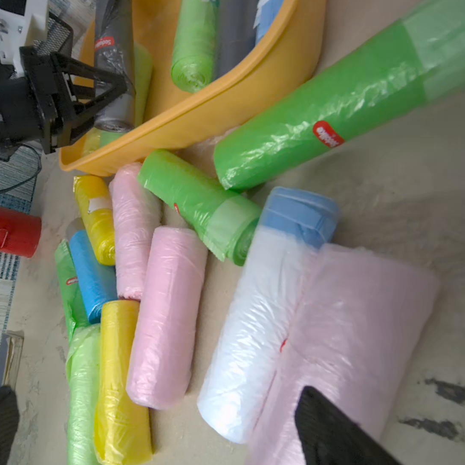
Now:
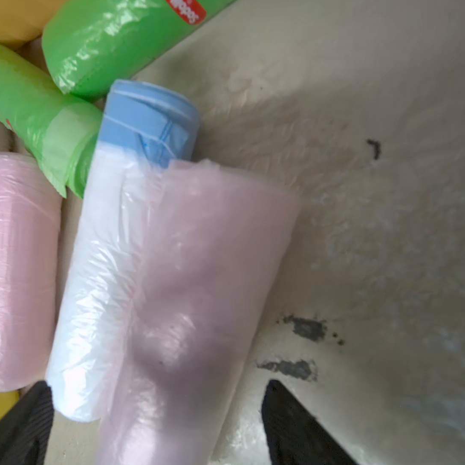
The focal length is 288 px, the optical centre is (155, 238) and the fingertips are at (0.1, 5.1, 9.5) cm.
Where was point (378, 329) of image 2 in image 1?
out of view
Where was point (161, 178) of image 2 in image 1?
[315, 255]
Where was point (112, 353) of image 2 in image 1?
[263, 386]
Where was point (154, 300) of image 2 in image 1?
[315, 343]
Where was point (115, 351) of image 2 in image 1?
[265, 385]
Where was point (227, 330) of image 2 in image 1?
[380, 376]
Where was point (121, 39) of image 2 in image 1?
[277, 157]
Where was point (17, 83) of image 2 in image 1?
[188, 180]
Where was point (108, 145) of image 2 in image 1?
[272, 229]
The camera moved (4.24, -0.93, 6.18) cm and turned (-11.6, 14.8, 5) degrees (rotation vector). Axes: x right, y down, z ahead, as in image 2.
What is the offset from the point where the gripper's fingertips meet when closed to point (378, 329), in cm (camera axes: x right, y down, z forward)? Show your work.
In image 1: out of view, so can't triangulate
Depth by eye ≈ 10.5 cm
Right of the camera ≈ 8.1 cm
Down from the camera ≈ 3.1 cm
From the fingertips = (right, down, depth) - fingertips = (8.1, 3.1, 10.5) - (0.1, 5.1, 9.5) = (8.0, -2.0, 1.0) cm
Would closing now pinch that exact spot? no
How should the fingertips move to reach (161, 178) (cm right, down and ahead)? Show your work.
In image 1: (315, 255)
Lens distortion: small
Corrected for the turn = (315, 255) rotated by (11.6, -14.8, -5) degrees = (228, 188)
Parallax in x = 228 - 161 = 67 px
Pixels from centre = 228 - 155 = 73 px
Depth = (focal length × move right - pixels from centre × move ahead) / parallax = (288 × 4.24 - 73 × 6.18) / 67 = (1221.12 - 451.14) / 67 = 769.98 / 67 = 11.5 cm
Right of the camera ≈ 0.2 cm
Down from the camera ≈ -2.2 cm
From the fingertips = (right, down, depth) - fingertips = (0.2, -2.2, 11.5) - (0.1, 5.1, 9.5) = (0.1, -7.3, 2.0) cm
Would closing now pinch that exact spot? no
